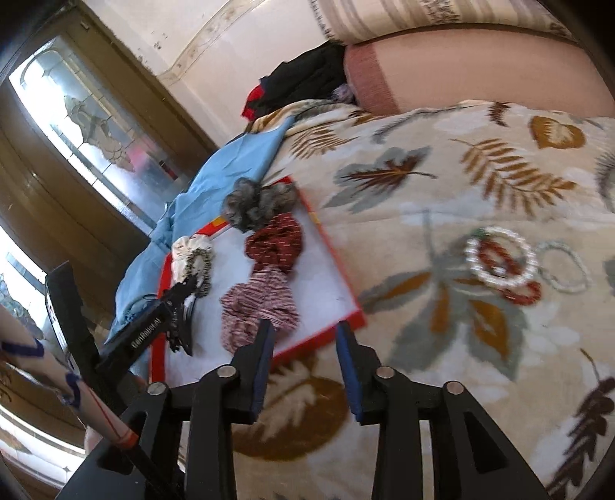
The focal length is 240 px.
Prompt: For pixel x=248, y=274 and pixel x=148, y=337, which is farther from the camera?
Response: Pixel x=248, y=274.

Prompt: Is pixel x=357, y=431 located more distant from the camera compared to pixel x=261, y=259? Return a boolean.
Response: False

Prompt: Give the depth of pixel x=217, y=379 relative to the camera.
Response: 69 millimetres.

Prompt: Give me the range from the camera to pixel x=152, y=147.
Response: 839 millimetres.

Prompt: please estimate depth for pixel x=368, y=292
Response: 204 millimetres.

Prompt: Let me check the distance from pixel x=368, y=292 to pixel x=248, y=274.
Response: 152 millimetres.

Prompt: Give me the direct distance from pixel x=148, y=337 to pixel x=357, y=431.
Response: 173 millimetres.

